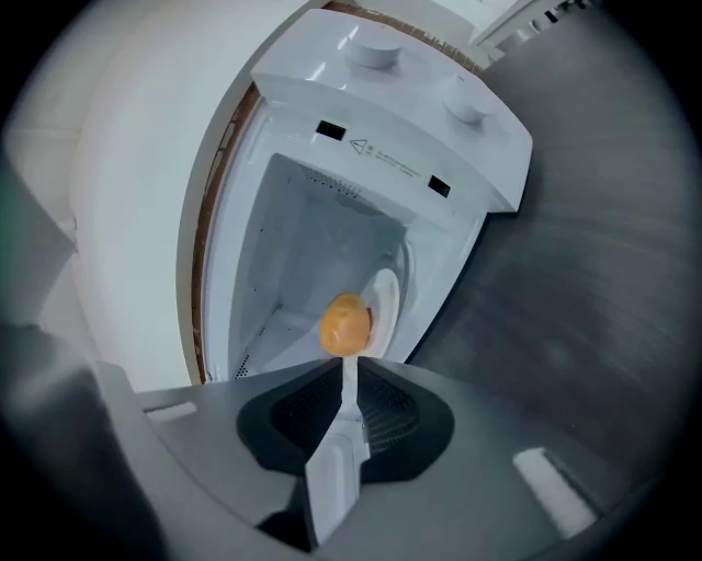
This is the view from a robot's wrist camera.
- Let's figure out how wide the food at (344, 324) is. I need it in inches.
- 2.6 inches.
